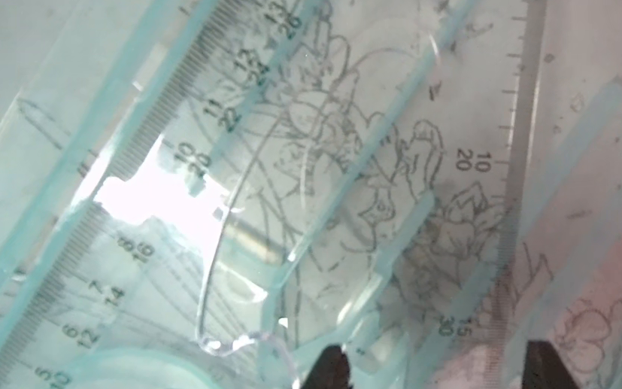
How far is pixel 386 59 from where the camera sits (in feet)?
0.337

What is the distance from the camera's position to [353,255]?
11.7 centimetres

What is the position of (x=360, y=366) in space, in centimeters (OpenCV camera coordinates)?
(1.3, 3.6, 12.6)

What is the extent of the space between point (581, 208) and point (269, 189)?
6.9 centimetres

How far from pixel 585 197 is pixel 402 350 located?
0.053 metres

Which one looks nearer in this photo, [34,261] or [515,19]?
[515,19]

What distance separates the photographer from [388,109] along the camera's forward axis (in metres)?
0.106

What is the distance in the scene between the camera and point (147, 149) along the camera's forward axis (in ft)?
0.381

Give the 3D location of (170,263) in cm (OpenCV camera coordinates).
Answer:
(-2.8, 1.2, 12.3)

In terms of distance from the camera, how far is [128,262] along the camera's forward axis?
0.125m

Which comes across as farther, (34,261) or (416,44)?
(34,261)

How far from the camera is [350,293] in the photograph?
0.120m

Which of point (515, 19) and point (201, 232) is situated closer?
point (515, 19)

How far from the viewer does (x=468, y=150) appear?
0.348 feet

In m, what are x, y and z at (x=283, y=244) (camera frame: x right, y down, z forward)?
(-0.005, 0.009, 0.119)

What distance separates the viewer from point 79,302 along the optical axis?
12.9 centimetres

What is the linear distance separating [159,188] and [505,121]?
74 millimetres

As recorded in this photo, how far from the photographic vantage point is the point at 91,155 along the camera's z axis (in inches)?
4.65

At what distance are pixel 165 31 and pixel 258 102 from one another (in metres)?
0.022

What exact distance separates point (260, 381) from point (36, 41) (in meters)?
0.081

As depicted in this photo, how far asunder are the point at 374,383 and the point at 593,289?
55 mm
